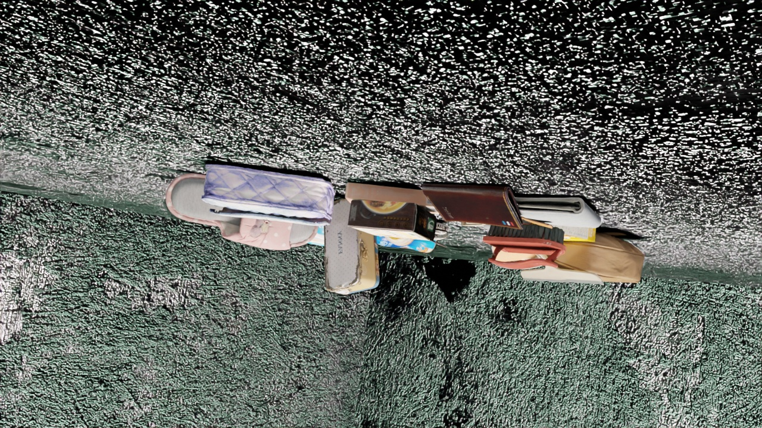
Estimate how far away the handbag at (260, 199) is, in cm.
84.7
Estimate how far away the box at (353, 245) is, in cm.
99.0
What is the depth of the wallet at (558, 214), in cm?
78.5
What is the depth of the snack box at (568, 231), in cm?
96.5
